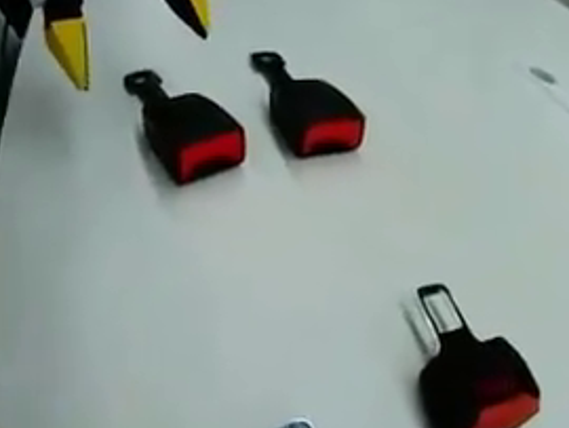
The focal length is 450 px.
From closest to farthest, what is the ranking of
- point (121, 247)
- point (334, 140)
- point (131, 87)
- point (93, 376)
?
point (93, 376), point (121, 247), point (334, 140), point (131, 87)

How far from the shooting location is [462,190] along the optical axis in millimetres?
318

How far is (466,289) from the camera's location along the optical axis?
0.25 m

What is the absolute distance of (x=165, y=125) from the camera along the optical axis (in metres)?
0.28

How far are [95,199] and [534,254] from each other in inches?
11.75

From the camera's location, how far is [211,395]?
18.9 cm

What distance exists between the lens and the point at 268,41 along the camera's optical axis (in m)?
0.46

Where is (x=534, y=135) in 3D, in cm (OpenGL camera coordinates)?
(25.3, 9.0, -40.8)

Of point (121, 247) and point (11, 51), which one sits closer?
point (121, 247)

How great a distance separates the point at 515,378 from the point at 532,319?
0.08 metres

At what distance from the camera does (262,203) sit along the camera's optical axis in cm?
28.1

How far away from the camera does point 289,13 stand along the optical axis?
0.53 metres

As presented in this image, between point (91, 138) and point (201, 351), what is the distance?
0.644 ft

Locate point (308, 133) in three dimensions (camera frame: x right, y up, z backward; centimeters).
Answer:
(1.6, 5.4, -29.9)

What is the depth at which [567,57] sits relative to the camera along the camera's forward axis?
26.05 inches

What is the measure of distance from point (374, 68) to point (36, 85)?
1.087 feet

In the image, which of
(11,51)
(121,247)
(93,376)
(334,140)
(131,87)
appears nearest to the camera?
(93,376)

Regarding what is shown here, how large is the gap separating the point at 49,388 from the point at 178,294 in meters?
0.08

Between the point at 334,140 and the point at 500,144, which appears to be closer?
the point at 334,140

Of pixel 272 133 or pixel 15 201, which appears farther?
pixel 272 133

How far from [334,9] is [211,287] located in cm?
46.4

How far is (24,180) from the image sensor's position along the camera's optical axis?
27.7 centimetres

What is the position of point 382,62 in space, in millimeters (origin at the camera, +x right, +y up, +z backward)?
(102, 166, -457)
